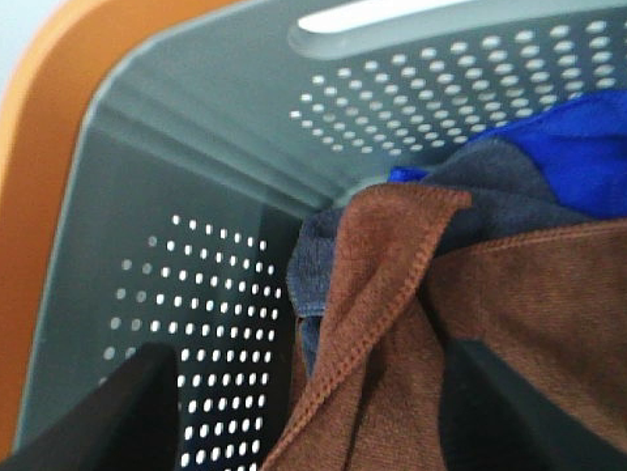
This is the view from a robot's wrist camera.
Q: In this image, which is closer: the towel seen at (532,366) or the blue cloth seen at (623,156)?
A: Should be the towel.
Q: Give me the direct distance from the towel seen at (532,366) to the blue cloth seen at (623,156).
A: My estimate is 9.5 centimetres.
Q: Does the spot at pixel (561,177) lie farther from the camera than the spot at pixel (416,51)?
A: yep
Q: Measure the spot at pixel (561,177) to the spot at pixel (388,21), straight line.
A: Just about 9.9 centimetres.
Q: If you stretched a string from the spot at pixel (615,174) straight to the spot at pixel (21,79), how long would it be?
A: I'd say 20.8 centimetres.
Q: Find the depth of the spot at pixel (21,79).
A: Looks like 19.0 centimetres.
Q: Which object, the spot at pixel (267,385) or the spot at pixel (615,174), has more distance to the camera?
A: The spot at pixel (267,385) is the farther one.
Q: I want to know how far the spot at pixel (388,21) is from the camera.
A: 20.4 centimetres, roughly.
